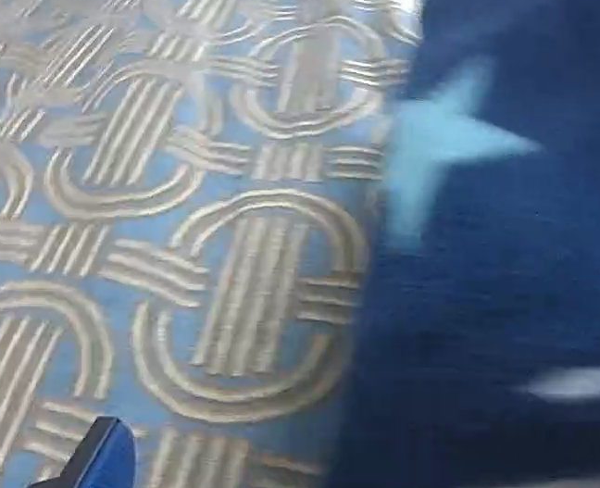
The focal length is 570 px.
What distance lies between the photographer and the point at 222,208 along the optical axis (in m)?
0.194

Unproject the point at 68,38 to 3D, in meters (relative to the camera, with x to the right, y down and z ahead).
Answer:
(-0.125, -0.113, 0.279)

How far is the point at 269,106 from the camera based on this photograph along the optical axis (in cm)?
23.1

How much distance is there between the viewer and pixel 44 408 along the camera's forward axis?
148 mm

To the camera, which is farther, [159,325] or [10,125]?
[10,125]

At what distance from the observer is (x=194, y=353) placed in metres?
0.159

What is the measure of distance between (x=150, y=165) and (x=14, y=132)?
2.97 inches

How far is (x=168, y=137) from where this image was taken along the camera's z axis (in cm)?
22.0

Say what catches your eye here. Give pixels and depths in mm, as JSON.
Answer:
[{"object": "patterned bed cover", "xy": [106, 272], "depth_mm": 178}]

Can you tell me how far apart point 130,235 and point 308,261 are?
6.1 centimetres

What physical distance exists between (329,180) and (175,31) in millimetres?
135

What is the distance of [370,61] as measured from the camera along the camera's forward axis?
0.251 meters

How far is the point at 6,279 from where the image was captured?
0.177 m

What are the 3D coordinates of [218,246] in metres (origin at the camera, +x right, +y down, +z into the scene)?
(-0.026, 0.001, 0.184)

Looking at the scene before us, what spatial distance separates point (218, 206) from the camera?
195mm

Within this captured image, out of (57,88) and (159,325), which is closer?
(159,325)

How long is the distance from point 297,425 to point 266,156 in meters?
0.105
